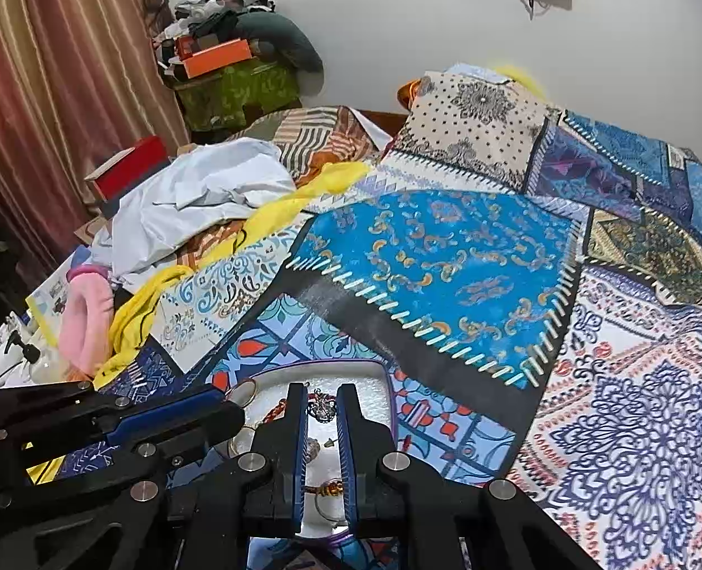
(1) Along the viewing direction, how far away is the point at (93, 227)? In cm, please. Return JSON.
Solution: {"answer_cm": 96.0}
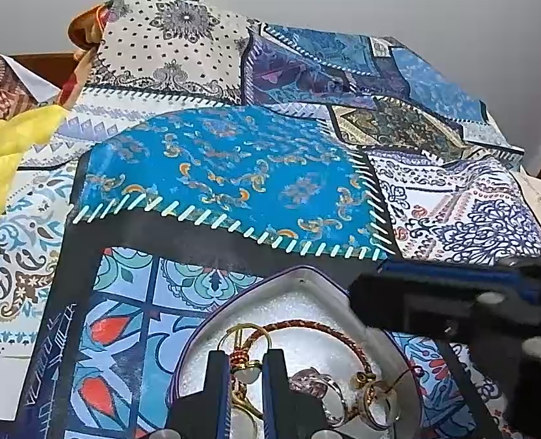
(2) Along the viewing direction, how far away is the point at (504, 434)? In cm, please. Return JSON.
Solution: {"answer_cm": 13.3}
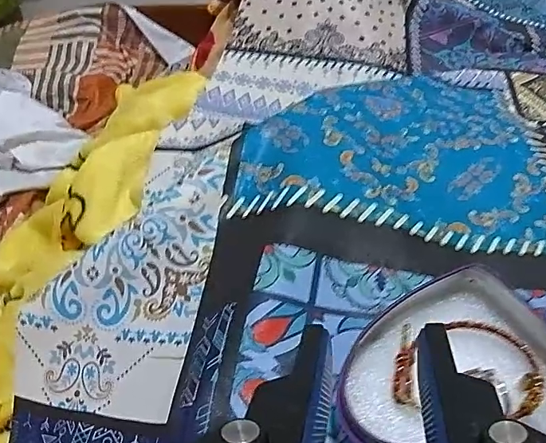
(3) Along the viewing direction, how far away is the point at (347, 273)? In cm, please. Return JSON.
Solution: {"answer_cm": 24.8}
